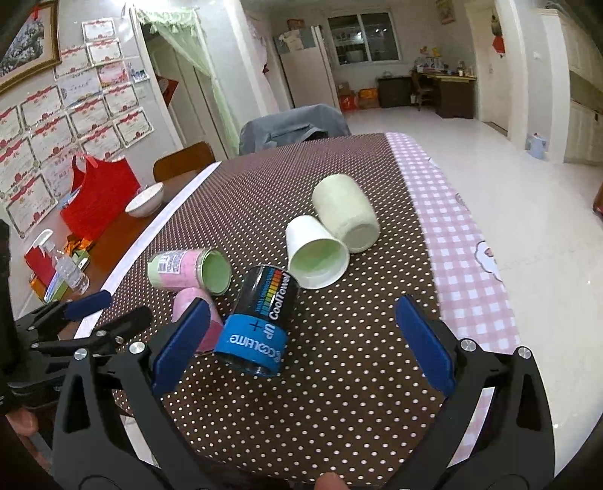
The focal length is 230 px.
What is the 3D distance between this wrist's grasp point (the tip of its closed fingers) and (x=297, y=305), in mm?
156

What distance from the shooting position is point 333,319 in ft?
0.816

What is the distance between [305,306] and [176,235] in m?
0.380

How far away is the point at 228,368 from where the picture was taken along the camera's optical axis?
0.737ft

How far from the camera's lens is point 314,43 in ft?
8.821

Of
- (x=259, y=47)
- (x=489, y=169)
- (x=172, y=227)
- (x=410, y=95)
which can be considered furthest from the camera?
(x=410, y=95)

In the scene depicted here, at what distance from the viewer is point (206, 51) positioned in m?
1.669

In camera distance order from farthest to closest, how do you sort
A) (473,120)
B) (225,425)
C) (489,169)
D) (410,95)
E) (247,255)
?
(410,95) → (473,120) → (489,169) → (247,255) → (225,425)

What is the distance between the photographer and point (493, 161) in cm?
170.3

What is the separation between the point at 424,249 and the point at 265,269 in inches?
8.08

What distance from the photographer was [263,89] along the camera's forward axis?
2120mm

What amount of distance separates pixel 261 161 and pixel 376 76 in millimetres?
4578

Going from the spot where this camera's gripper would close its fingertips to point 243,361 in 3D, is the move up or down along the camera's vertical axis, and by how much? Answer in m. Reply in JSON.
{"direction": "down", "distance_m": 0.091}

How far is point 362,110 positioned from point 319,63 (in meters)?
1.440

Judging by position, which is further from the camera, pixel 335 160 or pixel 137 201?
pixel 137 201

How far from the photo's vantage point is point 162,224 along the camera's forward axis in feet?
1.840

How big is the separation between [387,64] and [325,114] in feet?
14.012

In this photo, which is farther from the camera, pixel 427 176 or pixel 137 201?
pixel 137 201

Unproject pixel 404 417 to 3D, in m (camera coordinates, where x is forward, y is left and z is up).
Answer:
(0.142, -0.090, -0.163)

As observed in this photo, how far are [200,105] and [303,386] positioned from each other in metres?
2.574

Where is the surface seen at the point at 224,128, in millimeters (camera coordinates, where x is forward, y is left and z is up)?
(2203, 829, 1108)

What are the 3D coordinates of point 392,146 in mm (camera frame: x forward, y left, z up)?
(577, -247, 236)

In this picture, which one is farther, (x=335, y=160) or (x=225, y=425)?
(x=335, y=160)

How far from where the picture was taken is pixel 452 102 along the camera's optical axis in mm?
2657

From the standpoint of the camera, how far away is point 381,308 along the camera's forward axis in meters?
0.241

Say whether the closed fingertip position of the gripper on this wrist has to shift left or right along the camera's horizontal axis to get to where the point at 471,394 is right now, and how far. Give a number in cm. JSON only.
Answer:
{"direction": "right", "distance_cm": 4.8}

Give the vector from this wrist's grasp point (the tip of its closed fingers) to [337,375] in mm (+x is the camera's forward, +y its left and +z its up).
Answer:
(67, -34, -103)
